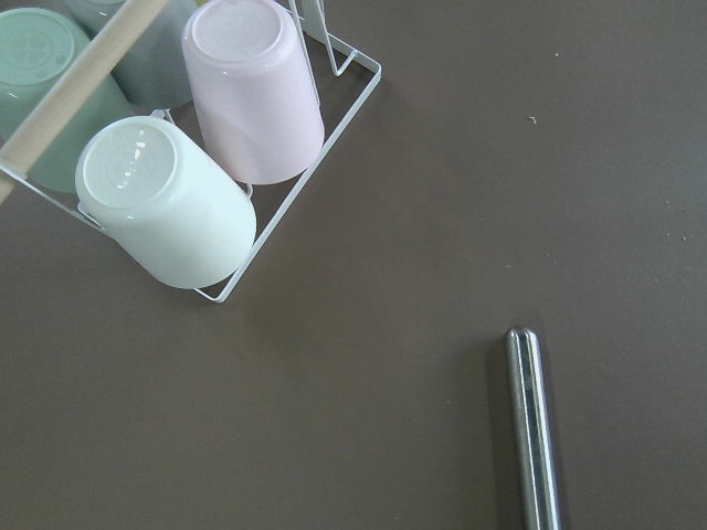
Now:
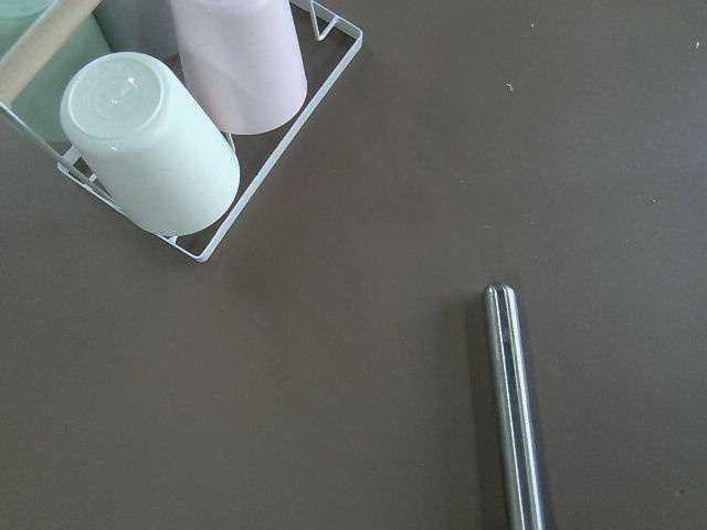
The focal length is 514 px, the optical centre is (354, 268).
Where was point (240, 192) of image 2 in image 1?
[257, 235]
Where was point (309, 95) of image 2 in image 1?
[327, 134]
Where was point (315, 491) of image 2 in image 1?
out of view
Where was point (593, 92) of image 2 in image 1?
[620, 124]
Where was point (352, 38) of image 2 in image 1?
[371, 71]
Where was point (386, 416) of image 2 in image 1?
[404, 463]
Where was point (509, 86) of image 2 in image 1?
[533, 119]
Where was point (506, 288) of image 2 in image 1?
[528, 333]
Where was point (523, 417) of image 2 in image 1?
[545, 468]
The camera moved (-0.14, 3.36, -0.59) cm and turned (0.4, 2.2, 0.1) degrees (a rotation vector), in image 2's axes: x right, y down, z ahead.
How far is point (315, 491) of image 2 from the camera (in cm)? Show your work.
Match in image 1: out of view, so can't triangulate
Estimated depth ≈ 35.7 cm
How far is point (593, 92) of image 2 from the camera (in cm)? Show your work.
Match in image 1: (620, 124)
Lens distortion: small
Without the rotation = (620, 124) rotated by (-0.4, -2.2, -0.1) degrees = (595, 130)
Shift in y = 130 − 92 = 38 px
Pixels from centre = 130 − 268 = -138 px
Depth = (focal length × move down − pixels from centre × move ahead) ÷ shift = (514 × 3.36 − (-138) × (-0.59)) ÷ 38 = (1727.04 − 81.42) ÷ 38 = 1645.62 ÷ 38 = 43.3 cm
